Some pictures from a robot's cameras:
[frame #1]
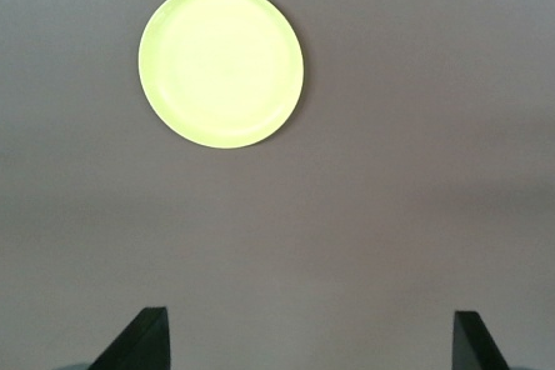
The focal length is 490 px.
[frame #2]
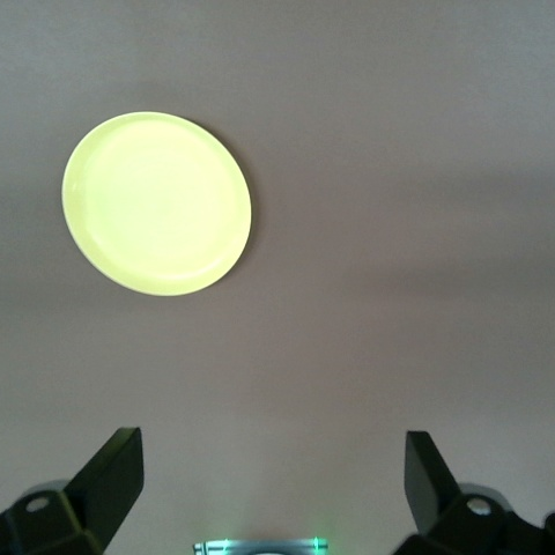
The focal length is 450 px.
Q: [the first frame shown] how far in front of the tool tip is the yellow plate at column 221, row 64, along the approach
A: 411 mm forward.
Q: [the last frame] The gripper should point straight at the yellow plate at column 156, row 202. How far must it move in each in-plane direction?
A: Correction is 141 mm left and 103 mm up.
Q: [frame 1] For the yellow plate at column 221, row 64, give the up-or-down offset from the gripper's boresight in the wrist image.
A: A correction of 108 mm up.
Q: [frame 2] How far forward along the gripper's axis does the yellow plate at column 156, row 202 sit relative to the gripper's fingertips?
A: 307 mm.
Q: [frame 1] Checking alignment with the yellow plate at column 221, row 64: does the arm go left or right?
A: Left!
